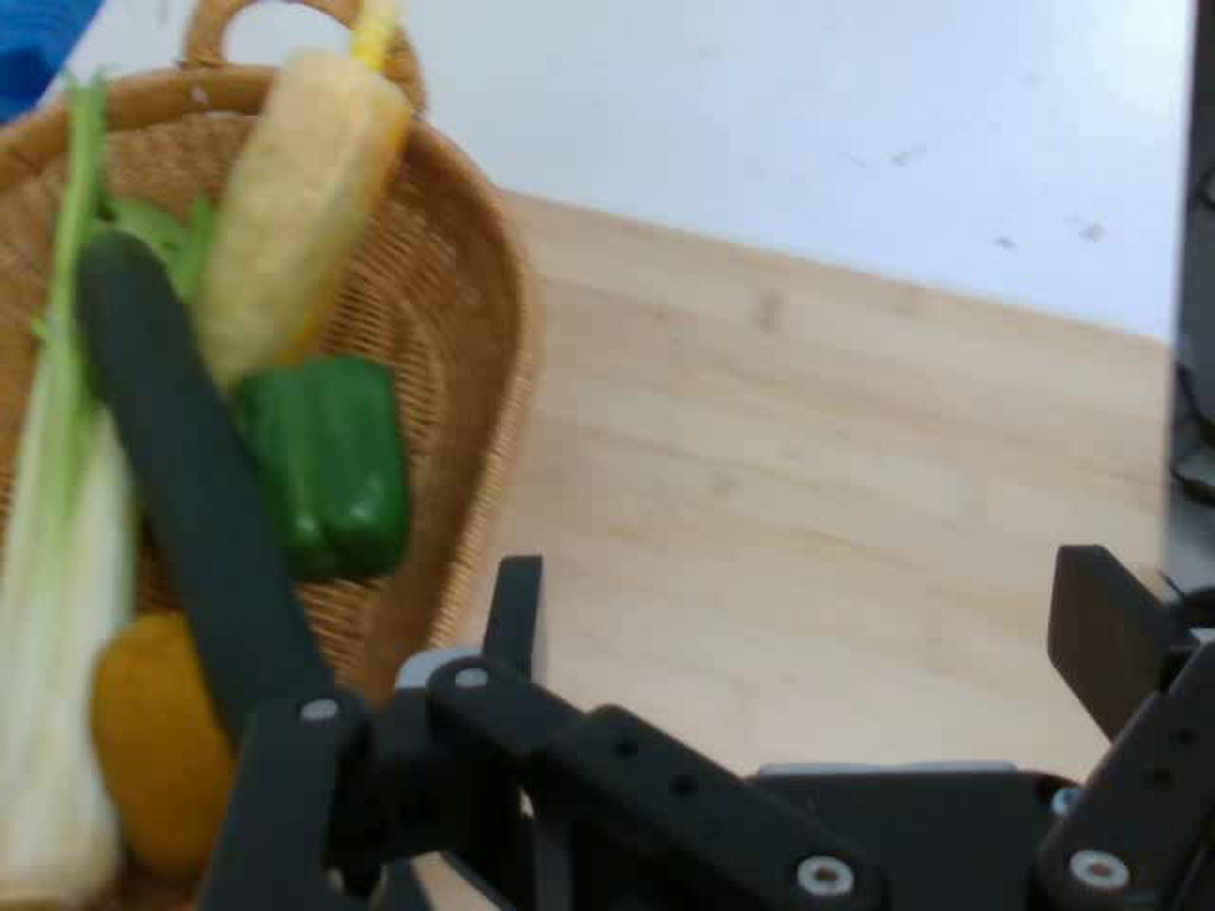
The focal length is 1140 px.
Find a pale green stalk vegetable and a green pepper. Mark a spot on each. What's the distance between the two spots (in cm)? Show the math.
Pale green stalk vegetable: pixel (69, 541), depth ≈ 44.4 cm
Green pepper: pixel (317, 418), depth ≈ 43.5 cm
Offset in the image plane ≈ 10.8 cm
Depth offset = 44.4 − 43.5 = 0.9 cm
Straight-line distance = √(offset in the image plane² + depth offset²) = √(10.8² + 0.9²) = 10.8 cm
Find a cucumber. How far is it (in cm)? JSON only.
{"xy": [213, 526], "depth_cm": 38.7}
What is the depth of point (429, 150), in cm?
49.3
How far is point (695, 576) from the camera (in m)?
0.487
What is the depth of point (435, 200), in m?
0.511
